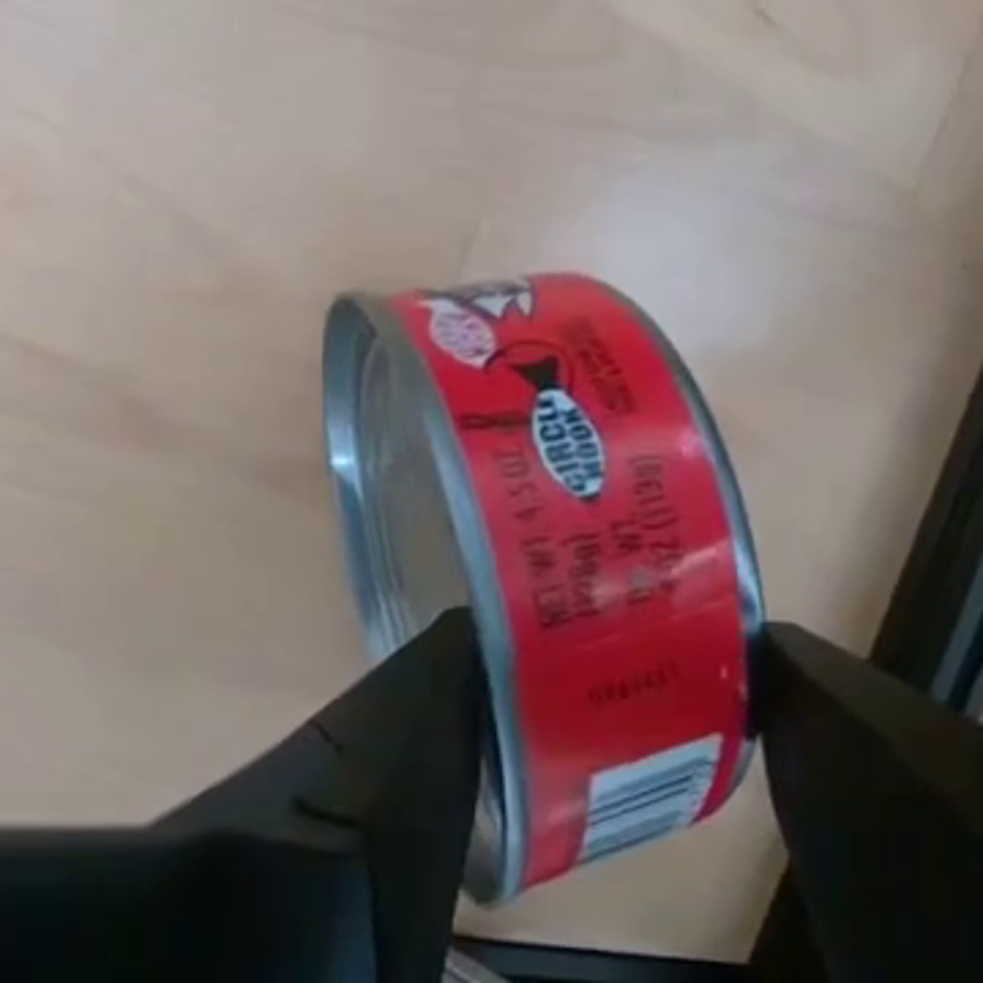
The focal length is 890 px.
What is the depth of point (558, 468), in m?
0.095
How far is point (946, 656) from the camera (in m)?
0.211
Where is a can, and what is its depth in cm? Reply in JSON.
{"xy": [536, 490], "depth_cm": 9.4}
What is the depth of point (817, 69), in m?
0.181
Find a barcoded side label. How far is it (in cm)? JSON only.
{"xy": [645, 793], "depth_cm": 10.0}
